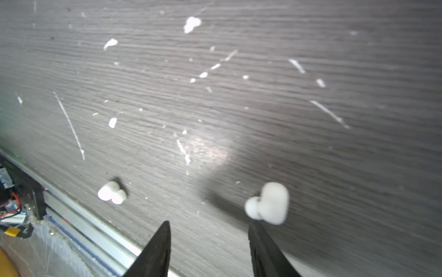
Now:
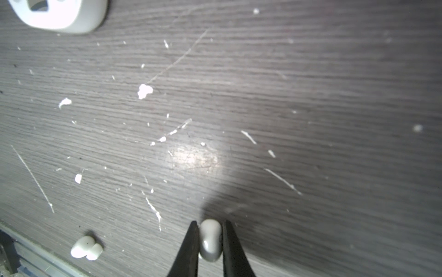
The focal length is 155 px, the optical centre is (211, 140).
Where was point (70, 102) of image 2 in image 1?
[116, 42]
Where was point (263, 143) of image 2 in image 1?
[313, 71]
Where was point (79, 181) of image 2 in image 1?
[112, 126]
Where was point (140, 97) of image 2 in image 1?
[186, 31]
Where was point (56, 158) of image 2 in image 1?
[94, 103]
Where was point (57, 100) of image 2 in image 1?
[103, 42]
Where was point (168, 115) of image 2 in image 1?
[213, 48]
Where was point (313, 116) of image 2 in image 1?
[376, 35]
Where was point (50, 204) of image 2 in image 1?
[82, 151]
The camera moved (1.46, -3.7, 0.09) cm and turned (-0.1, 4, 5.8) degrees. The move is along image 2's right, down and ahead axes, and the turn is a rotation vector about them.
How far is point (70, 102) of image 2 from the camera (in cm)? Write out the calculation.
Match in image 1: (116, 42)
Lens distortion: small, but non-square pixels can throw off triangulation
Estimated depth ~ 11.5 cm
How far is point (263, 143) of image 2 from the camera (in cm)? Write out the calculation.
Match in image 1: (313, 71)
Lens distortion: small
With the camera's turn undone = (313, 71) rotated by (0.1, -4, -5.8) degrees = (291, 64)
Parallax in y = 64 - 143 = -79 px
Pixels from centre = 64 - 140 = -76 px
Depth = (focal length * move down - pixels from centre * move ahead) / parallax = (155 * (-3.7) - (-76) * 0.09) / (-79) = (-573.5 - (-6.84)) / (-79) = -566.66 / (-79) = 7.2 cm
